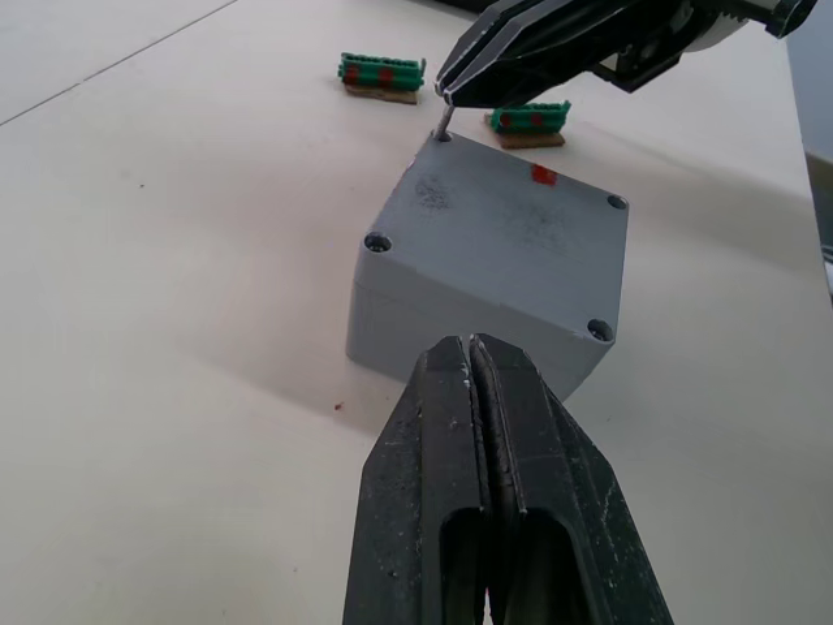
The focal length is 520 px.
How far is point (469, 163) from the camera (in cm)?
15.6
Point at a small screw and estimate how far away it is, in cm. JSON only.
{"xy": [441, 130], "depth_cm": 15.6}
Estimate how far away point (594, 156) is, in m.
0.279
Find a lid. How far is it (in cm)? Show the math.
Position in the image: (513, 228)
Opposite edges: (393, 192), (621, 277)
Size in pixels = √((621 − 393)² + (277 − 192)²) = 243 px
Actual size ≈ 6.9 cm
Distance from the camera = focal length × actual size / size in pixels = 520 × 6.9 / 243 = 14.8 cm
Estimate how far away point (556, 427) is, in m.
0.066
